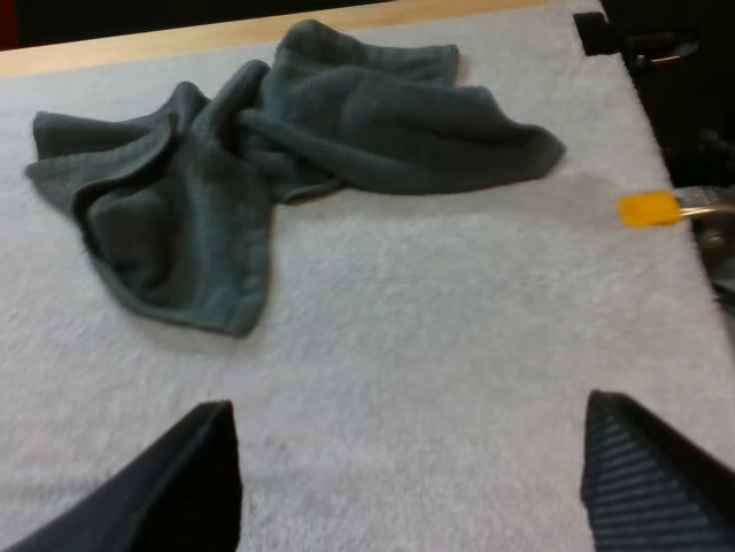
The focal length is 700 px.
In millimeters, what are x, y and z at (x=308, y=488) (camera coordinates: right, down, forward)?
(-33, 99, 346)

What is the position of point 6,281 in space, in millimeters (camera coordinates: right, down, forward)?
(-251, -4, 479)

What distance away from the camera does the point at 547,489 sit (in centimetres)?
33.1

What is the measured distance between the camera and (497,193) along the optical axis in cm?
47.6

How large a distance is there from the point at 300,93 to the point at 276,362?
20.7 centimetres

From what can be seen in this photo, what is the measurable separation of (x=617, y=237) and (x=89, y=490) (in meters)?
0.334

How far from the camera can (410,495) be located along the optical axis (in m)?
0.337

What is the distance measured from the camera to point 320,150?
0.482 m

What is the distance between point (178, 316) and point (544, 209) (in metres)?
0.244

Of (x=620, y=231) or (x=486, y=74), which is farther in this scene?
(x=486, y=74)

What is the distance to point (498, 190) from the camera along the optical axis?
1.571 feet

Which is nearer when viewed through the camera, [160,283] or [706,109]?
[160,283]

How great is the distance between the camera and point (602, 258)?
0.426m

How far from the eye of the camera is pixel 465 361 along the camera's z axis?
386mm

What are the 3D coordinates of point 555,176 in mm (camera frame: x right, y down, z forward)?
(123, -76, 482)

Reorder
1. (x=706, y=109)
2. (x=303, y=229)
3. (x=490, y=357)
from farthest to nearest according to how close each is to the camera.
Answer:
(x=706, y=109)
(x=303, y=229)
(x=490, y=357)

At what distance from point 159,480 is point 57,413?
34.8 cm

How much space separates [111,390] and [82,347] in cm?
4.3

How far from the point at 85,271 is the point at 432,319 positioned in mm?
240

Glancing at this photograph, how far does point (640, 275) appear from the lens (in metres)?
0.413

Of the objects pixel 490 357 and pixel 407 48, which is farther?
pixel 407 48

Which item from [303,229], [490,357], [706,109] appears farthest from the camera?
[706,109]

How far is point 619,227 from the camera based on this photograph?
17.40 inches
